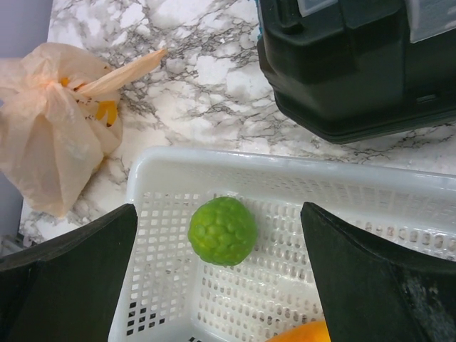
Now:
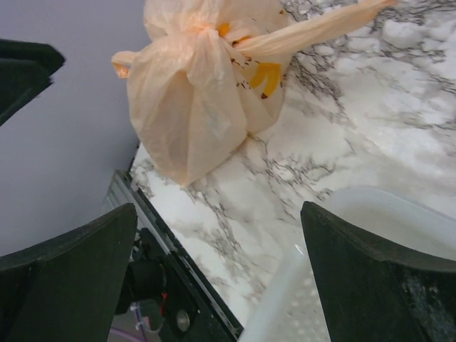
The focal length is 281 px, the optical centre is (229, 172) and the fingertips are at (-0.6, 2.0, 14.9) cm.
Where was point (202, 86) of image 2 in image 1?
[59, 122]
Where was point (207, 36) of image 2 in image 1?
[53, 88]
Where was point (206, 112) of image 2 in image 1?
[66, 142]
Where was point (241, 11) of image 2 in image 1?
[75, 69]
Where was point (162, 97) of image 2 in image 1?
[28, 138]
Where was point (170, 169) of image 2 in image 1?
[47, 203]
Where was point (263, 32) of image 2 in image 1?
[94, 79]
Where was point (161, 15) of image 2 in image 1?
[10, 79]
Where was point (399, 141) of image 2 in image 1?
[191, 127]
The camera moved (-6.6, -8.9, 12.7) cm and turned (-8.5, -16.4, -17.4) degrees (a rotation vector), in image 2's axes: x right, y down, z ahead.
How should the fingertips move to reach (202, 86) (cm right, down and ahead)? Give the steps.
Same point in image 1: (59, 122)
Lens distortion: too large to triangulate
Depth by eye ≈ 25.8 cm
Right of the camera = (x - centre x) × depth / focal length = (202 - 229) × 25.8 / 281 = -2.5 cm
Down from the camera = (y - centre y) × depth / focal length = (86 - 172) × 25.8 / 281 = -7.9 cm
Offset = (right, down, depth) - fingertips = (-2.5, -7.9, 25.8) - (-0.6, 2.0, 14.9) = (-1.9, -9.9, 10.9) cm
Would the fingertips close on that exact spot? no
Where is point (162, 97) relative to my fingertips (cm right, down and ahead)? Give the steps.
Same point in image 1: (28, 138)
Lens distortion: too large to triangulate
Depth by eye ≈ 28.0 cm
Right of the camera = (x - centre x) × depth / focal length = (162 - 229) × 28.0 / 281 = -6.7 cm
Down from the camera = (y - centre y) × depth / focal length = (97 - 172) × 28.0 / 281 = -7.5 cm
Offset = (right, down, depth) - fingertips = (-6.7, -7.5, 28.0) - (-0.6, 2.0, 14.9) = (-6.1, -9.5, 13.1) cm
Would the fingertips close on that exact spot? no
